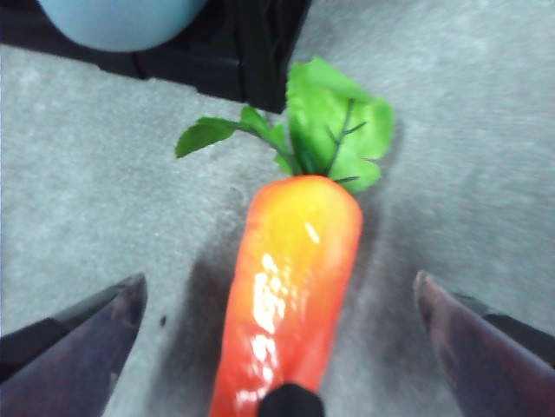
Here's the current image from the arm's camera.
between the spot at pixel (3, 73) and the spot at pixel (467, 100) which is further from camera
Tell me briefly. the spot at pixel (3, 73)
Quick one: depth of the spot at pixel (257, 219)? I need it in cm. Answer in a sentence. The depth is 12.6 cm.
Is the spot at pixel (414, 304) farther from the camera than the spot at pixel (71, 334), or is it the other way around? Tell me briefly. The spot at pixel (414, 304).
